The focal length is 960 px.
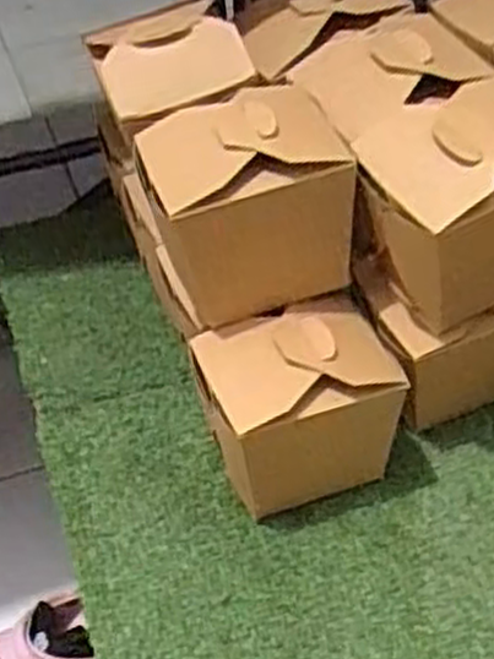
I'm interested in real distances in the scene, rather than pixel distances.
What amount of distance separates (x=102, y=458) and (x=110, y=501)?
0.123 ft

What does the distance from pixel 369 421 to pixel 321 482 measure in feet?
0.173

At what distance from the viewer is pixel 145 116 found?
0.568 meters

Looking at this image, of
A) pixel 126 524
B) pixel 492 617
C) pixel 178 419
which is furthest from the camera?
pixel 178 419

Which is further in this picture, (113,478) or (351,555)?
(113,478)

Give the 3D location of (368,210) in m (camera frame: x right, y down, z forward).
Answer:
(0.063, -0.060, 0.518)

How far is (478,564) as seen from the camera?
519 millimetres

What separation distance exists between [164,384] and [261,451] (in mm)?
154

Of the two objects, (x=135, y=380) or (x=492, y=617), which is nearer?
(x=492, y=617)

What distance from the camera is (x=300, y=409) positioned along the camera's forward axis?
49.6cm

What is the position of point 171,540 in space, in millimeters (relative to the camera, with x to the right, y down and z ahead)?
(-44, 121, 540)

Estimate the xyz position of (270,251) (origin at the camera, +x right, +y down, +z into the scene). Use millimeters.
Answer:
(13, -39, 532)

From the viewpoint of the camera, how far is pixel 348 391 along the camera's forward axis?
50.3 cm

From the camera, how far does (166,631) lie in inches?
19.46

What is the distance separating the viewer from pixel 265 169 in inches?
19.40

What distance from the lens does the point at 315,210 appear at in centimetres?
51.3

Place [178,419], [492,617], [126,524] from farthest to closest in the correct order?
[178,419] → [126,524] → [492,617]

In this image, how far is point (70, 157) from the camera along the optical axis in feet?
5.463

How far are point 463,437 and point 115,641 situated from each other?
24.5 centimetres

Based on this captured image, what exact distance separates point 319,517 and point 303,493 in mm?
19

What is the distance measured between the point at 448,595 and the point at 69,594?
555mm

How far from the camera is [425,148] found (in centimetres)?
50.2

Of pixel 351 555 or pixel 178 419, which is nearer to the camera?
pixel 351 555
